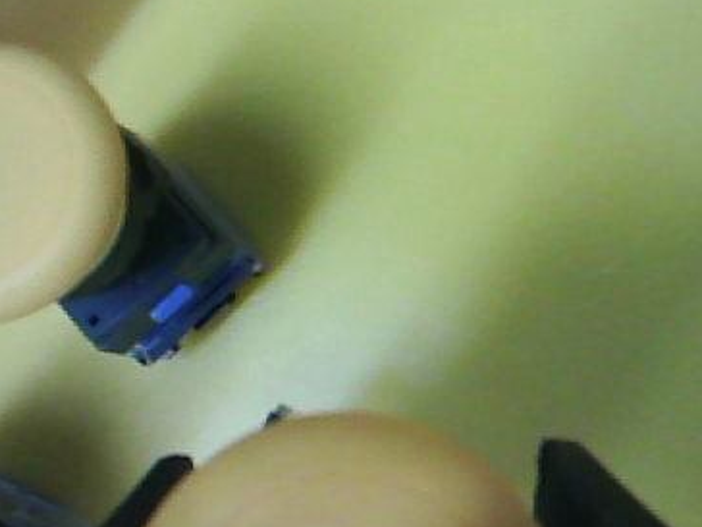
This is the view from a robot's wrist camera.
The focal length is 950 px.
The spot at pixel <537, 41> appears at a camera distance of 19.9 centimeters.
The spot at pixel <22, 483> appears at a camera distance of 20.1 centimeters.
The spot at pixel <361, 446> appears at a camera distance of 8.3 centimeters.
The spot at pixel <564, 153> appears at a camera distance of 19.4 centimeters.
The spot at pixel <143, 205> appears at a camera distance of 15.2 centimeters.
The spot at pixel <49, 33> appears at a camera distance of 20.4 centimeters.
